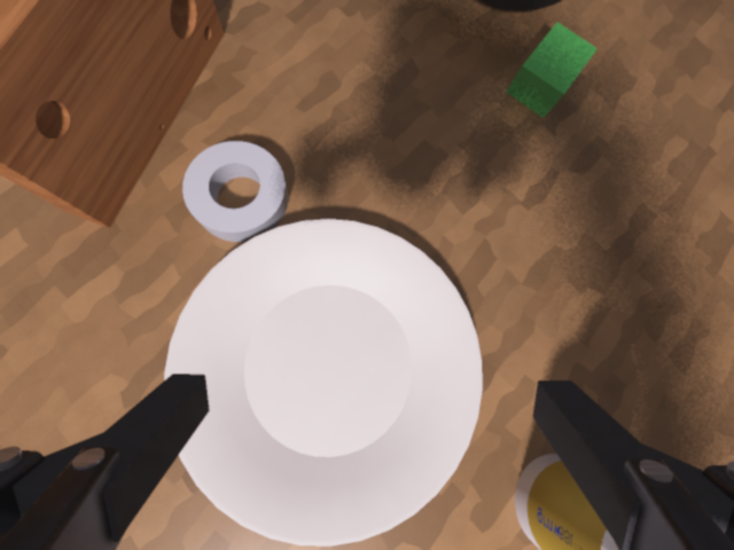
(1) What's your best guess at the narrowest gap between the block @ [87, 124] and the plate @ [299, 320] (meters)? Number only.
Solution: 0.078
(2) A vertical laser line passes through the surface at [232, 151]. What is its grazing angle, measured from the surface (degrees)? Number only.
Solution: 90
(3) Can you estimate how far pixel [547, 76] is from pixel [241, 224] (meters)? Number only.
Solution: 0.240
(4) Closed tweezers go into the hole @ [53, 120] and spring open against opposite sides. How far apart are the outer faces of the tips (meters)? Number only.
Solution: 0.018
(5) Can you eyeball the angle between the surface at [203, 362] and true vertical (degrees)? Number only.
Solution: 67
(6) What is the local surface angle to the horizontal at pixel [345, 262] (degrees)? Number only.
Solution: 23
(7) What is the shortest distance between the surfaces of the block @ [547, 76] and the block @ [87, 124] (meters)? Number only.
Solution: 0.222
